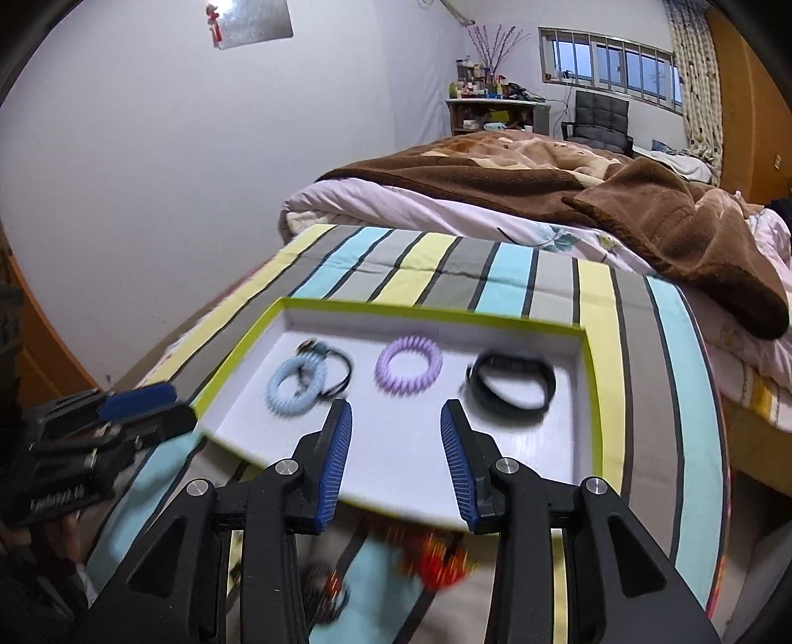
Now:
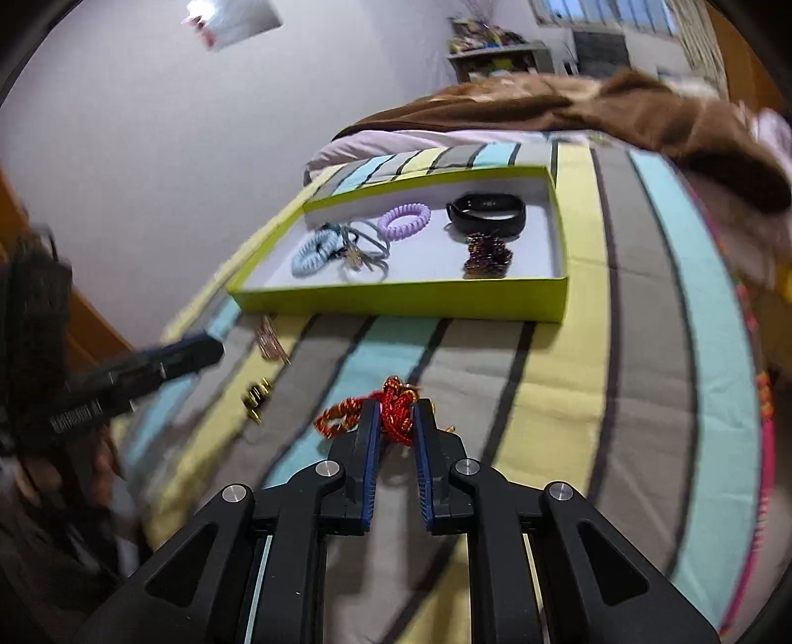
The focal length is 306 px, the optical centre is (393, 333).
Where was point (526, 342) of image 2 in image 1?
hidden
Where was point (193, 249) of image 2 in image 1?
[155, 266]
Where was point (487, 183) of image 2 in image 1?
[513, 334]
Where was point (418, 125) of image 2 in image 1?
[415, 184]
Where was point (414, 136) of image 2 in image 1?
[409, 199]
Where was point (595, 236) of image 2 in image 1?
[615, 422]
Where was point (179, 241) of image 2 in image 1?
[142, 254]
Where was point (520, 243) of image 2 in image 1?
[544, 431]
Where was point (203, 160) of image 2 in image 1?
[180, 170]
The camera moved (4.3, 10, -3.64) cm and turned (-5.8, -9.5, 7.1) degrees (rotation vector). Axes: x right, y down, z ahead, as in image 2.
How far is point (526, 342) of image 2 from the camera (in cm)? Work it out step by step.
Same point in image 1: hidden, so can't triangulate
Depth ≈ 15.5 cm
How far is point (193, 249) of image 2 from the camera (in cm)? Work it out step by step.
Same point in image 1: (155, 266)
Lens distortion: too large to triangulate
Depth ≈ 105.8 cm
